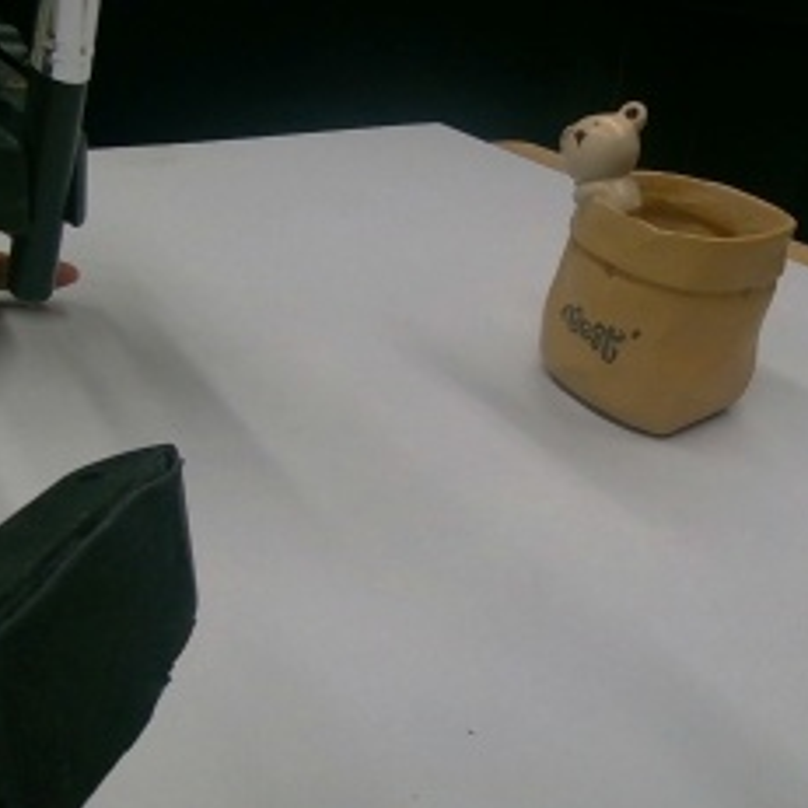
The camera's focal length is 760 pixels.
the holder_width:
7.5 cm
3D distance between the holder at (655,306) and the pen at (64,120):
18.1 cm
